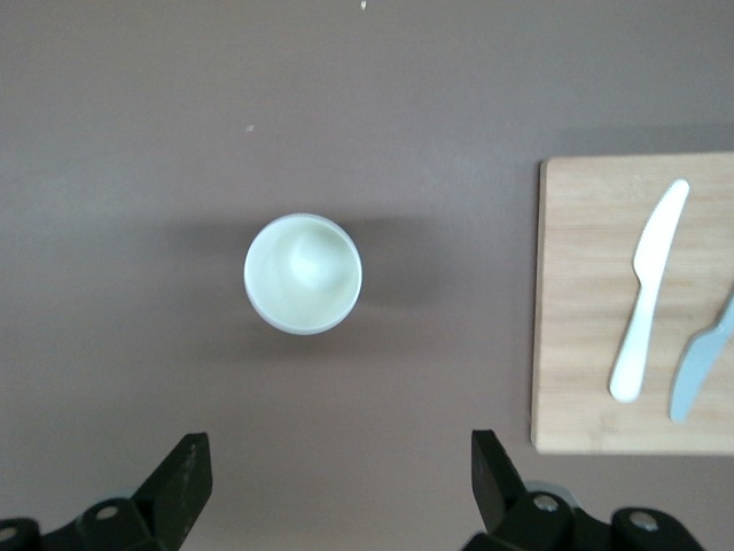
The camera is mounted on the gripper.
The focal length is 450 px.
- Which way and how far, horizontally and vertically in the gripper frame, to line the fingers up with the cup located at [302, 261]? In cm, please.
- 4.2 cm left, 5.0 cm up.
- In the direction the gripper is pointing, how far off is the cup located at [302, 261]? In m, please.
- ~0.201 m.
